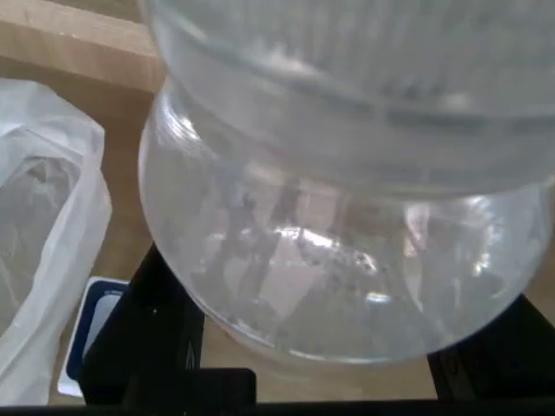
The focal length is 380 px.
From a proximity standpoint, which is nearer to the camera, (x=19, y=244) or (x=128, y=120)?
(x=19, y=244)

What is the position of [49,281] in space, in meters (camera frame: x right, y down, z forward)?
(-0.201, 0.065, 0.326)

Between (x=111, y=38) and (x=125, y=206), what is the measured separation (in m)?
0.259

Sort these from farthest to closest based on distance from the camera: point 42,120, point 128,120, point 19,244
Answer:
point 128,120 > point 19,244 > point 42,120

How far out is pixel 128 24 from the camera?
0.237m

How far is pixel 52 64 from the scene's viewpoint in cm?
50.5

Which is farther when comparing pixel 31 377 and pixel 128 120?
pixel 128 120

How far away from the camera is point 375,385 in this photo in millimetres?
417

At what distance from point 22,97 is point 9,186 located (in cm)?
17.9

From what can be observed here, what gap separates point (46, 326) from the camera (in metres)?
0.339

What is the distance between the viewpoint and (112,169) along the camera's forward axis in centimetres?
48.4

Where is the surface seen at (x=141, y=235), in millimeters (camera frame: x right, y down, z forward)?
(-164, 33, 454)

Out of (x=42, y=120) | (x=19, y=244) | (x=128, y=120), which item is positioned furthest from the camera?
(x=128, y=120)

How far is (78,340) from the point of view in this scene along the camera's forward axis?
33.7cm

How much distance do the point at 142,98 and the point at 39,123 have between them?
8.87 inches

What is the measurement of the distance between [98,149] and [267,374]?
0.952ft

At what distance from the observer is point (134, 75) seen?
0.511m

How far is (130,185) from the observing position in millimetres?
477

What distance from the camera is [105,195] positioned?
38.0 centimetres

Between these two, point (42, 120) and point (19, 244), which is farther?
point (19, 244)

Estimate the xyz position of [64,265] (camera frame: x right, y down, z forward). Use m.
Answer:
(-0.193, 0.052, 0.336)

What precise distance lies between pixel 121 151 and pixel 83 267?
18.7 cm

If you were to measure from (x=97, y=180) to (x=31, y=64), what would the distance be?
0.927ft
